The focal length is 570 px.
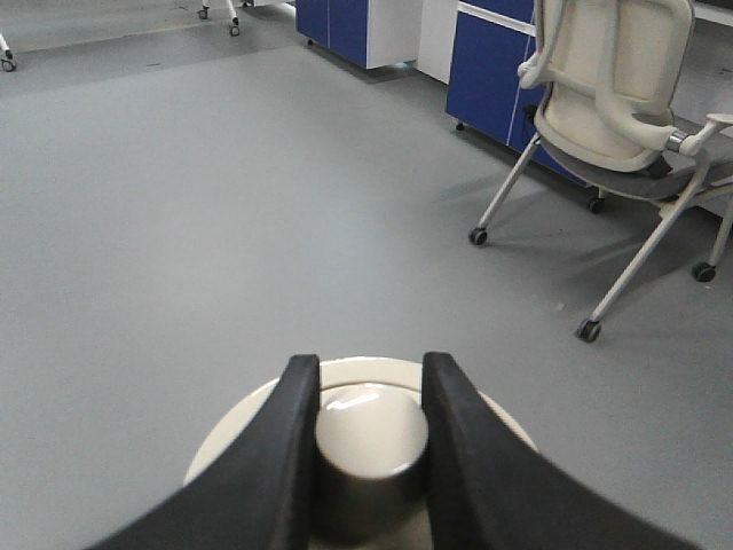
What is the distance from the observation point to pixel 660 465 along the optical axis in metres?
1.207

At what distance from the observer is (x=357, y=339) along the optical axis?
4.852 ft

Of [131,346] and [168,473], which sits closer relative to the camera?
[168,473]

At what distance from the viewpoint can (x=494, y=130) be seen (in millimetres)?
2297

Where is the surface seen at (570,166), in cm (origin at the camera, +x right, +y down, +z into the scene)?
(53.1, -23.1, 147.4)

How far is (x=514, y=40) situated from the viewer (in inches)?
81.05

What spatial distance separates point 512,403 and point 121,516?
2.801 feet

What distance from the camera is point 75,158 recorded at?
2238 mm

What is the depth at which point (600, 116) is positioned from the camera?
127.8 centimetres

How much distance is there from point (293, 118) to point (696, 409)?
1.968m

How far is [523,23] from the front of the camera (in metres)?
2.001

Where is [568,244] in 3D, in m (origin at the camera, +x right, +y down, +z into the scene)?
(0.665, -0.037, 1.862)

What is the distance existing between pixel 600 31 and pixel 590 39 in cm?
3.6

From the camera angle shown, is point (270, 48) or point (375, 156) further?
point (270, 48)

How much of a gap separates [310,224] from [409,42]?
156.9 centimetres

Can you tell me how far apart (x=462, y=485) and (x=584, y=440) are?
131.7cm

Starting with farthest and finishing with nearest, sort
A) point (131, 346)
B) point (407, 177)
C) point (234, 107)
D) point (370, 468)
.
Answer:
point (234, 107) > point (407, 177) > point (131, 346) > point (370, 468)

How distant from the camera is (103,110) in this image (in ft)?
8.629

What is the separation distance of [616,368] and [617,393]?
84 millimetres

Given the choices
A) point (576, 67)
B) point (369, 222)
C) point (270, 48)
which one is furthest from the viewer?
point (270, 48)

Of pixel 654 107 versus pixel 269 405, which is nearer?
pixel 269 405

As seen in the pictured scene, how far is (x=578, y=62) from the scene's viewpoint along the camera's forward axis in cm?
130.7

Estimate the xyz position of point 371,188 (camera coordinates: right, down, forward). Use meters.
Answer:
(0.023, -0.254, 2.127)
